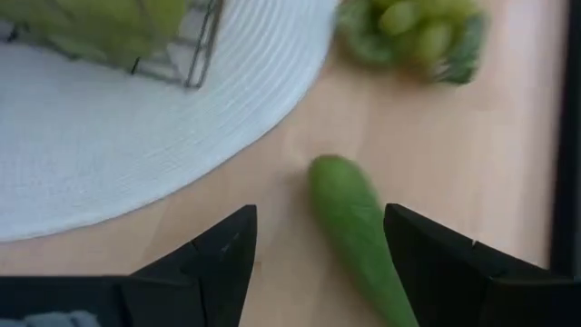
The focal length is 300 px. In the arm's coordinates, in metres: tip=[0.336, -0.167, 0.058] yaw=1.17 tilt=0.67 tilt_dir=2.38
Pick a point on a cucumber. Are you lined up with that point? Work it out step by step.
Cucumber: at (343, 198)
Going straight down, the gripper lands at: (280, 225)
Gap right in the picture ≈ 0.023 m
Gap up in the picture ≈ 0.011 m
Picture right, in the arm's axes = (cos(yaw), sin(yaw)) = (cos(1.17), sin(1.17)) = (0.390, 0.921)
Picture up, in the arm's axes = (-sin(yaw), cos(yaw)) = (-0.921, 0.390)
Move = gap right × picture right + gap up × picture up = 0.023 × (0.390, 0.921) + 0.011 × (-0.921, 0.390) = (-0.001, 0.025) m
New position = tip + move = (0.336, -0.167) + (-0.001, 0.025) = (0.335, -0.142) m
Length of the move = √((-0.001)² + 0.025²) = 0.025 m
Lined up (within 0.02 m)? 0.025 ≥ 0.02, so no
